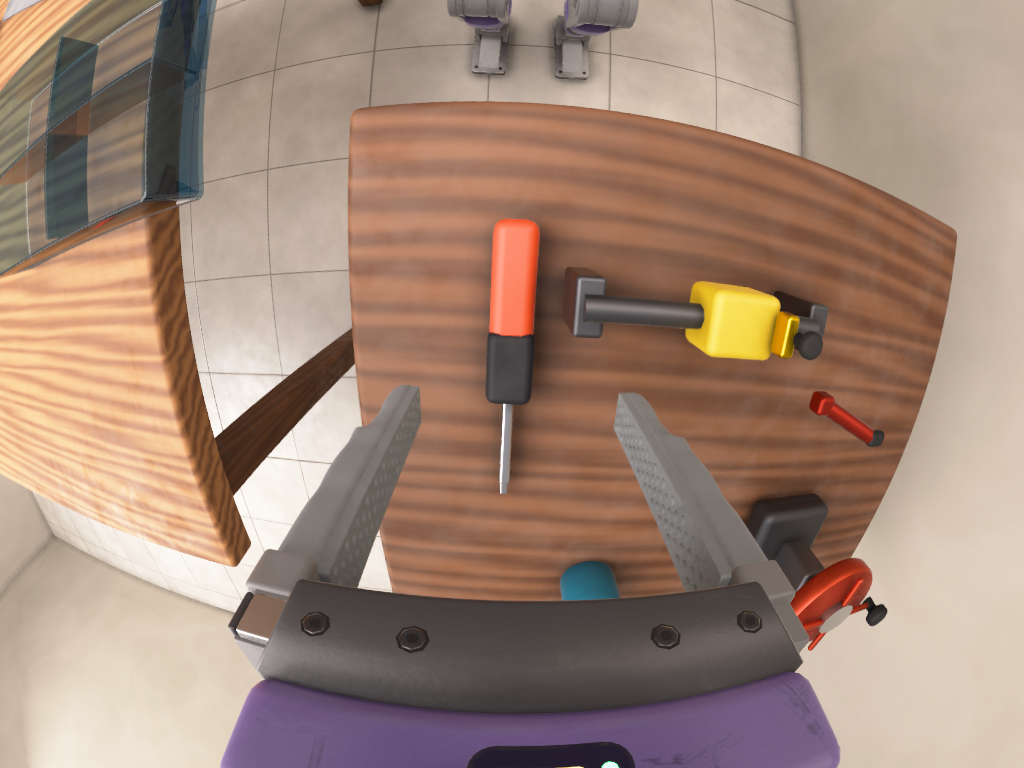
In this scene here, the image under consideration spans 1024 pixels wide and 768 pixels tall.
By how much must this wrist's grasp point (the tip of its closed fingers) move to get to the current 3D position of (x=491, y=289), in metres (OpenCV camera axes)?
(-0.016, -0.068, 0.083)

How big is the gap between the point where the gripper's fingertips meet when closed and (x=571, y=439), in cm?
15.5

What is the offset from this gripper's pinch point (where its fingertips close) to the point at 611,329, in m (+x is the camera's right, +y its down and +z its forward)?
(0.066, -0.048, 0.113)

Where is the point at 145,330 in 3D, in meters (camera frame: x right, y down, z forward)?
(-0.338, -0.049, 0.272)

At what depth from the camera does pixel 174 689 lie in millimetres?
1060

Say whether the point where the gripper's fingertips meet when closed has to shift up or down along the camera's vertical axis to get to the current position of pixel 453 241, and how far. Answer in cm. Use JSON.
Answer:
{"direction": "up", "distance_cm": 10.3}

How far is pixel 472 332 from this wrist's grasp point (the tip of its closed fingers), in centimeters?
12.5

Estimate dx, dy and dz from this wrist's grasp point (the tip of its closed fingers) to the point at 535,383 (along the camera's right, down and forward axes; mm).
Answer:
(14, -10, 127)

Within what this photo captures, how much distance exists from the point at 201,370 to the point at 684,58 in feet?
5.622

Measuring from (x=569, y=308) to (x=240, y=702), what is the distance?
209.0 cm

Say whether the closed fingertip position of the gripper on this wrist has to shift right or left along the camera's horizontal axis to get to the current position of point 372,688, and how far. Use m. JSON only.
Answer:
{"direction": "left", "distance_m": 0.021}

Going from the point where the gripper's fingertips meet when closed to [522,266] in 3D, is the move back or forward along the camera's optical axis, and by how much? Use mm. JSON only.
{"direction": "forward", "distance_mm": 71}

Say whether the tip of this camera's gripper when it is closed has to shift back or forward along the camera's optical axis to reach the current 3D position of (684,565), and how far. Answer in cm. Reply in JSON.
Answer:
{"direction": "back", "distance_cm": 7.7}

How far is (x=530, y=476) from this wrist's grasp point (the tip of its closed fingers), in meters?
0.170

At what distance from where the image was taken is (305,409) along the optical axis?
673mm

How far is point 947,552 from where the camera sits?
41.2 centimetres

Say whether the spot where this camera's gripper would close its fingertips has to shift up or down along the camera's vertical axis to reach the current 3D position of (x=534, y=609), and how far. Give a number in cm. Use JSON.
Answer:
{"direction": "down", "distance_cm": 2.5}

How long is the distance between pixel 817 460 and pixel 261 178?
1.304m

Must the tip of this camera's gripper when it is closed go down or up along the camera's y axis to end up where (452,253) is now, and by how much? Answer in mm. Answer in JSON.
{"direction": "up", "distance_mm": 96}

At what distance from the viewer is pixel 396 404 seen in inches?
5.71
